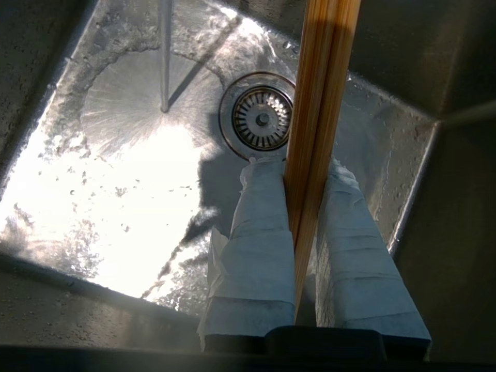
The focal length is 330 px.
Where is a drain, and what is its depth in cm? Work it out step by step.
Location: (255, 106)
Endpoints: (251, 156), (259, 72)
Apparent size = √((259 - 251)² + (156 - 72)²) = 84 px
True size ≈ 11.3 cm
Depth = focal length × true size / apparent size = 330 × 11.3 / 84 = 44.4 cm
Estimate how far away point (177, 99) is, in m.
0.415
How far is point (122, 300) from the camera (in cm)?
39.7
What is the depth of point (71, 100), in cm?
38.6
